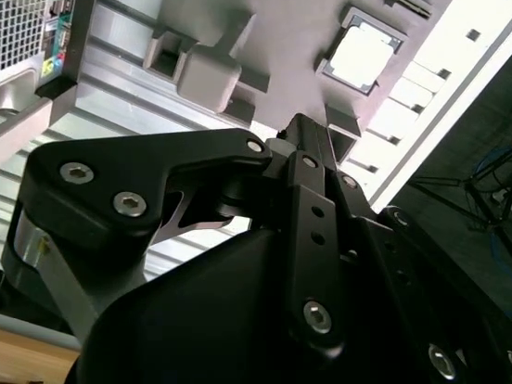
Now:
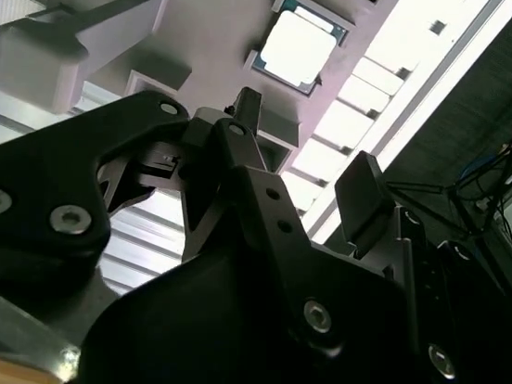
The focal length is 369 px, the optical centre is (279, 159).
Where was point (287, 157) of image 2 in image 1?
[349, 147]
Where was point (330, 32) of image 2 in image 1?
[388, 43]
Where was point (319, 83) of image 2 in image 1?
[377, 85]
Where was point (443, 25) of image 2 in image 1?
[478, 33]
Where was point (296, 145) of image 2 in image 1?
[358, 134]
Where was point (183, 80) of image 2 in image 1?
[266, 84]
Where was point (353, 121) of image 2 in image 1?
[401, 115]
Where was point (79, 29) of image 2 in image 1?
[228, 49]
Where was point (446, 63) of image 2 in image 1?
[481, 64]
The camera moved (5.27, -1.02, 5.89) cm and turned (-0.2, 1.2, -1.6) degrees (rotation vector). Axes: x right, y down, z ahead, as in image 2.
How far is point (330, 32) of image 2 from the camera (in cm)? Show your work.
Match in image 1: (388, 43)
Lens distortion: small
Without the rotation = (388, 43) rotated by (0.2, -1.2, 1.6) degrees = (383, 45)
Disparity in x = 383 − 330 = 53 px
Pixels from centre = 383 − 279 = 104 px
Depth = (focal length × move right − pixels from centre × move ahead) / disparity = (369 × 5.27 − 104 × 5.89) / 53 = (1944.63 − 612.56) / 53 = 1332.07 / 53 = 25.1 cm
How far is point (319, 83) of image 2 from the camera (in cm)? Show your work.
Match in image 1: (377, 85)
Lens distortion: small
Without the rotation = (377, 85) rotated by (0.2, -1.2, 1.6) degrees = (371, 87)
Disparity in x = 371 − 319 = 52 px
Pixels from centre = 371 − 279 = 92 px
Depth = (focal length × move right − pixels from centre × move ahead) / disparity = (369 × 5.27 − 92 × 5.89) / 52 = (1944.63 − 541.88) / 52 = 1402.75 / 52 = 27.0 cm
